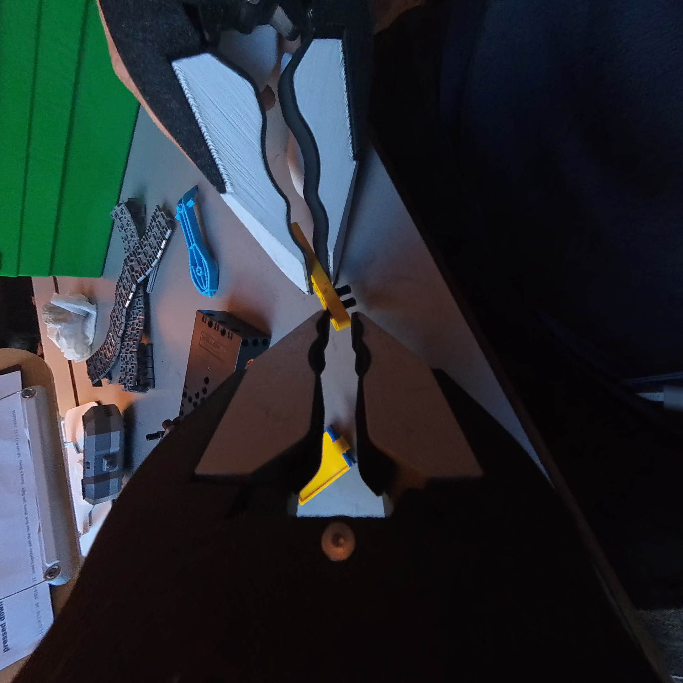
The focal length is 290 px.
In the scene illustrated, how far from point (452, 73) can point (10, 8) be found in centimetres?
33.2

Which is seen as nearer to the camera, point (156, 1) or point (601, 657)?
point (601, 657)

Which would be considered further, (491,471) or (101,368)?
(101,368)

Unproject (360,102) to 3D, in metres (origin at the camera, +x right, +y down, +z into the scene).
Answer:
(0.008, -0.101, 0.122)

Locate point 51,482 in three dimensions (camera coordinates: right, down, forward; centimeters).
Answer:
(-31.4, 15.3, 31.1)

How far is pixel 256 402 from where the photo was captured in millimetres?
82

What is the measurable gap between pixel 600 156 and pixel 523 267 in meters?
0.062

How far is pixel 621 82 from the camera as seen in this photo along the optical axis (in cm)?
8.2

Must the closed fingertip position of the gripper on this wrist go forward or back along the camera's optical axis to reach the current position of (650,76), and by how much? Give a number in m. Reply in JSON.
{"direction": "back", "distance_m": 0.076}

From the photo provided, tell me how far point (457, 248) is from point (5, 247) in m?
0.442

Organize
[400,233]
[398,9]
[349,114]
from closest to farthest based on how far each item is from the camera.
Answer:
1. [349,114]
2. [400,233]
3. [398,9]

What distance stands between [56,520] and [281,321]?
0.341 meters

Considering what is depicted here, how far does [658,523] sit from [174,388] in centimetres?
37.7

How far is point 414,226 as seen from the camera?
0.462ft

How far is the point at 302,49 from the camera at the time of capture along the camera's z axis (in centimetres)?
10.9

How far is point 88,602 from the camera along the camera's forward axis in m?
0.046

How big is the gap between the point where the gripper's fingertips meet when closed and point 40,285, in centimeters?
76.7

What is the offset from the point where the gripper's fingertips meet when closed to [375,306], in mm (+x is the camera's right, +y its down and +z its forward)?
(19, -4, 2)

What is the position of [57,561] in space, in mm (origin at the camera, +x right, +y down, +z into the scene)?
(-281, 218, 283)

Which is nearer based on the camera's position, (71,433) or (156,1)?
(156,1)

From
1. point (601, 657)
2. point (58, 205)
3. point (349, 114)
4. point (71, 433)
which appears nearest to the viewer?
point (601, 657)

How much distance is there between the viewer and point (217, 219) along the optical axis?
233 mm

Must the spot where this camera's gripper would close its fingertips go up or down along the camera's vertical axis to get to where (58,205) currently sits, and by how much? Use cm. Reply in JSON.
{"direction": "up", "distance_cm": 13.1}

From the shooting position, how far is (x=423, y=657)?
0.126 feet

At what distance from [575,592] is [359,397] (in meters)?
0.057

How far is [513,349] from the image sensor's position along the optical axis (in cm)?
18.0

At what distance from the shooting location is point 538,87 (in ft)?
0.354
